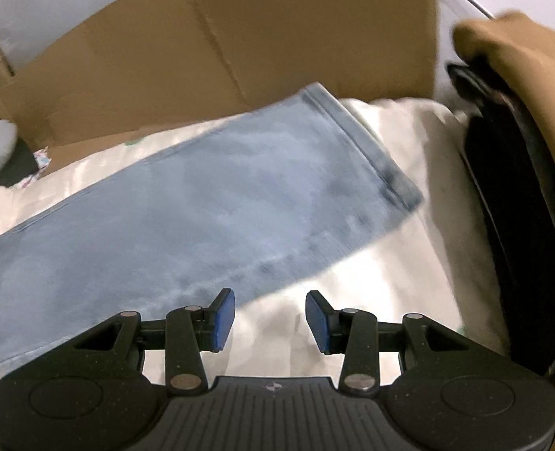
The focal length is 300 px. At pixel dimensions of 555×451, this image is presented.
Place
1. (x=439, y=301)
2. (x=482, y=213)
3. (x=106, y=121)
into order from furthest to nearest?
(x=106, y=121) → (x=482, y=213) → (x=439, y=301)

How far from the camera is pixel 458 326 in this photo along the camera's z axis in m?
0.151

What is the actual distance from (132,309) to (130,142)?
282 mm

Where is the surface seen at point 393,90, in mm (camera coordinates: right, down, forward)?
(131, -152, 288)

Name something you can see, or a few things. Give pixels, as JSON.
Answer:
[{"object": "tan garment", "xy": [537, 88]}]

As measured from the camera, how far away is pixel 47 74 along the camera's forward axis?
375 mm

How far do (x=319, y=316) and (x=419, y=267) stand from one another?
11.4 centimetres

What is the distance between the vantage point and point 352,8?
0.220 metres

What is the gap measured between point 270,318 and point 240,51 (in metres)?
0.287

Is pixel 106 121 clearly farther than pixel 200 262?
Yes

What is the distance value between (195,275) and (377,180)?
0.167m

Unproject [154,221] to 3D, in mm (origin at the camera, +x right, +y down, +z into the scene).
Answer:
(-122, -4, 274)

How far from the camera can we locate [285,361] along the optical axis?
0.177m

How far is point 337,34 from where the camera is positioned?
0.251 metres

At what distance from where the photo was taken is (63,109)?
44.7 cm

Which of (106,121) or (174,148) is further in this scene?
(106,121)

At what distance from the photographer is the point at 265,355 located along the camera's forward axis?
0.597 feet

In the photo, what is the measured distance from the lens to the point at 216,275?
22.3 cm
